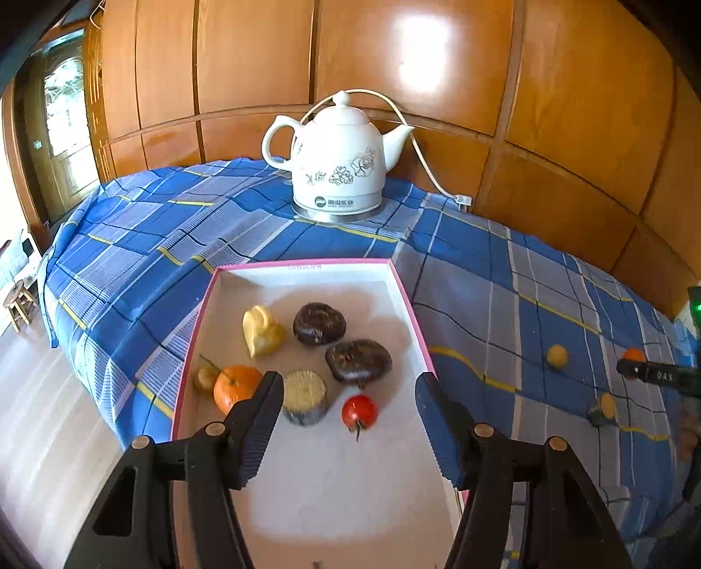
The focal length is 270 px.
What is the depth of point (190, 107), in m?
0.518
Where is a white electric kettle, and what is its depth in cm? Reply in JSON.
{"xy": [335, 162], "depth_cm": 32.9}
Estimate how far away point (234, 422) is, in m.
0.076
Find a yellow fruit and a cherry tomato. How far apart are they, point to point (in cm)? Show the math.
Yellow fruit: at (262, 329), depth ≈ 20.5 cm
Cherry tomato: at (359, 412), depth ≈ 17.1 cm
Difference across the image ≈ 9.2 cm
Depth difference = 20.5 − 17.1 = 3.4 cm
Distance = √(difference across the image² + depth difference²) = √(9.2² + 3.4²) = 9.8 cm
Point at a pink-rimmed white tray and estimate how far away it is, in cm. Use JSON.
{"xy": [307, 265], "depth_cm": 27.4}
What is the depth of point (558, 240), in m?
0.435
